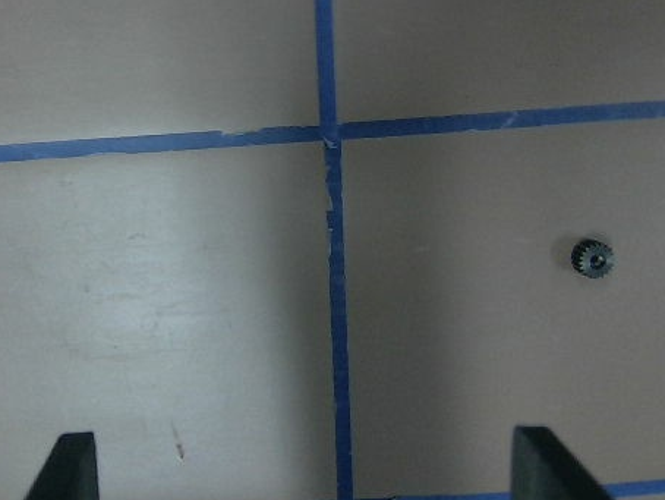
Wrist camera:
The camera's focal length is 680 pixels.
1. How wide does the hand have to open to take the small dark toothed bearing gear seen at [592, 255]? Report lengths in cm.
Best guess: 2.4 cm.
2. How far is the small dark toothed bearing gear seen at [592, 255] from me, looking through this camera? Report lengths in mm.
Its depth is about 401 mm.
